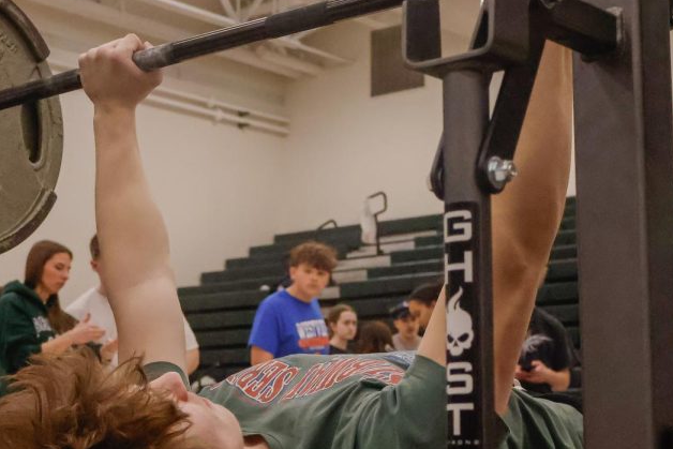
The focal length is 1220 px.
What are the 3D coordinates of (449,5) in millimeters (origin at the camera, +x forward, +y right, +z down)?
(10186, 915, -1783)

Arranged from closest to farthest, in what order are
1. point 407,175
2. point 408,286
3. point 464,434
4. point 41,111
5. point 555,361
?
point 464,434 < point 41,111 < point 555,361 < point 408,286 < point 407,175

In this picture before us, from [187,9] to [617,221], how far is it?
9947 millimetres

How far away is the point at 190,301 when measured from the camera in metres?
11.6

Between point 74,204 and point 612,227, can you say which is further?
point 74,204

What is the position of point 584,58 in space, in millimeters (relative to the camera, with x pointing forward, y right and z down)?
(1136, 223, -150)

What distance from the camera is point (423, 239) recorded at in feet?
37.1

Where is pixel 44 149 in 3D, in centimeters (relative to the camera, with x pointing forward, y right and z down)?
(226, -55, -14)

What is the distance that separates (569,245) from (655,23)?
9.07 m

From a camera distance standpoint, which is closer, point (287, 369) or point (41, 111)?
point (287, 369)

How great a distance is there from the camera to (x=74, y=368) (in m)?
1.31

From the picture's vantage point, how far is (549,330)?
189 inches

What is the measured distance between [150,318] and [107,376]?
49cm

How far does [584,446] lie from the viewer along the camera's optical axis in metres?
1.07

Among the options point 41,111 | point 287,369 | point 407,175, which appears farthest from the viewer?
point 407,175

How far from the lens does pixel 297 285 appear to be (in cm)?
554

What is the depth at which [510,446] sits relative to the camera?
1.56 meters

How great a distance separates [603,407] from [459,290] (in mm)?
178

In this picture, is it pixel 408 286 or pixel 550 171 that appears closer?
pixel 550 171

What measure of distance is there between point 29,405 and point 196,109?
439 inches

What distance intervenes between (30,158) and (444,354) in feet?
3.80

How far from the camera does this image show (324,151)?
43.1 ft

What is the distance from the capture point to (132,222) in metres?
1.90
